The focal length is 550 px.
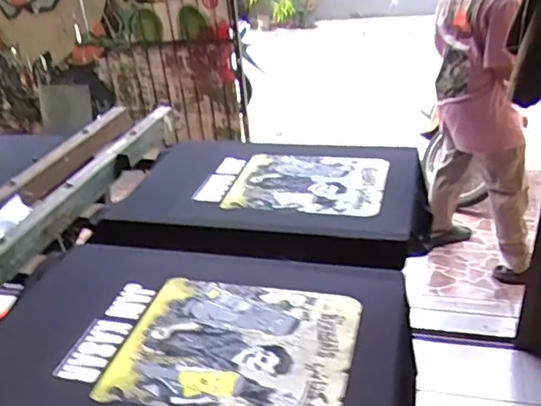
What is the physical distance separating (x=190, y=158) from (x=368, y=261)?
543 millimetres

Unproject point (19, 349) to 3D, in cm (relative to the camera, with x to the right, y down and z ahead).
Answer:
(-36.5, 21.3, 80.5)

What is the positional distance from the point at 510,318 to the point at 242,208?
1435 millimetres

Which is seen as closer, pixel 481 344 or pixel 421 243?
pixel 421 243

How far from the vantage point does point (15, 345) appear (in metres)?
0.81

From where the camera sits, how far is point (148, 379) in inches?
28.62

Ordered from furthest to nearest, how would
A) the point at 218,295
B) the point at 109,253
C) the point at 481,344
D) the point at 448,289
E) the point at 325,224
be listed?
the point at 448,289, the point at 481,344, the point at 325,224, the point at 109,253, the point at 218,295

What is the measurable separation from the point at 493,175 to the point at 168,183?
1.46m

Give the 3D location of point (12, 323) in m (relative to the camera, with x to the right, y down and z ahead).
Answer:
(-0.407, 0.190, 0.872)

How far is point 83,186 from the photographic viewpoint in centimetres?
116.6

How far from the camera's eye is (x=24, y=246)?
101.6cm

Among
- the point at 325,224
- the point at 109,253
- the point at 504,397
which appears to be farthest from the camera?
the point at 504,397

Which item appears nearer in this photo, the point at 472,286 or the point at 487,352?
the point at 487,352

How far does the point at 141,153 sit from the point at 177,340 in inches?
27.59

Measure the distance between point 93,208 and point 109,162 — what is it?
11.8cm

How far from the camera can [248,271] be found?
0.91m

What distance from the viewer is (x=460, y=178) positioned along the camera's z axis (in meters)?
2.44

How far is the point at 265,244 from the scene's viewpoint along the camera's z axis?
1.12 meters

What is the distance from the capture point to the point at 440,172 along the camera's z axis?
2360 millimetres

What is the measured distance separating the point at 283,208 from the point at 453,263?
63.45 inches

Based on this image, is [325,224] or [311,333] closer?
[311,333]

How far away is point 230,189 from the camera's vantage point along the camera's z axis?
1.17 metres

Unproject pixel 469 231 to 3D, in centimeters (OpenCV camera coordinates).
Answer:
(100.3, 14.6, 279.5)
